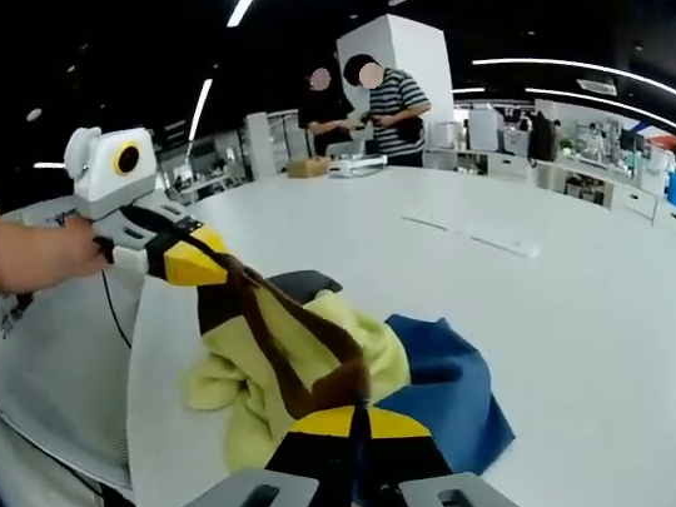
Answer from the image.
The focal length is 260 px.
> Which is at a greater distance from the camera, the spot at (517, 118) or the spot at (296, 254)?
the spot at (517, 118)
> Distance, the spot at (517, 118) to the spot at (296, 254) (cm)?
519.7cm
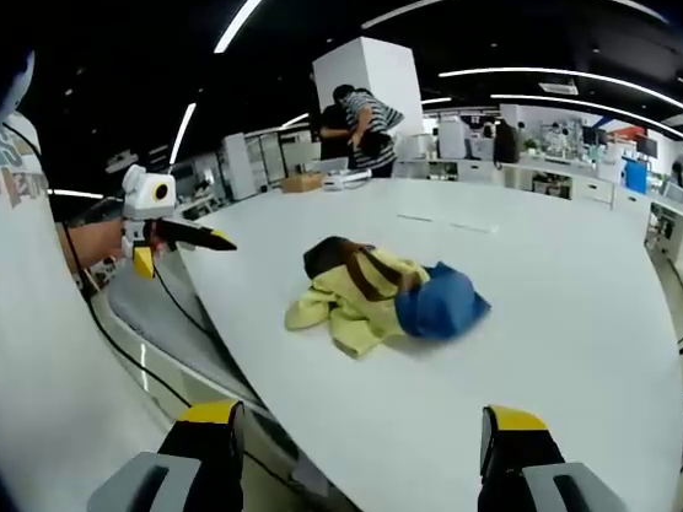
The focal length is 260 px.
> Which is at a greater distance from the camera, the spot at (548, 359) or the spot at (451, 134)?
the spot at (451, 134)
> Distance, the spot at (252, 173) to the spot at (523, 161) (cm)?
541.1cm
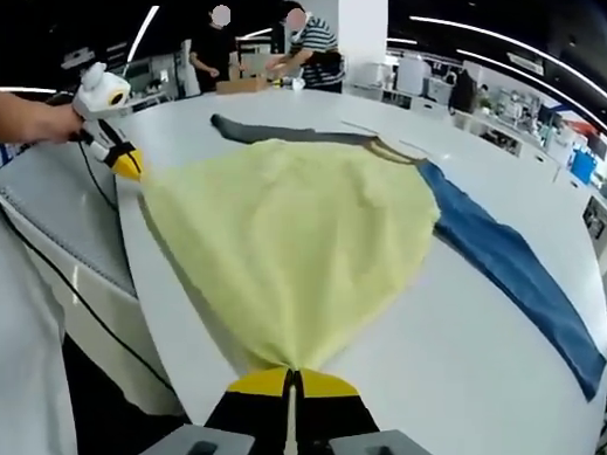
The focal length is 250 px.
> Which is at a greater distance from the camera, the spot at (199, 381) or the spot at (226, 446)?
the spot at (199, 381)
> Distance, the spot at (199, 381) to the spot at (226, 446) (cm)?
9.3cm
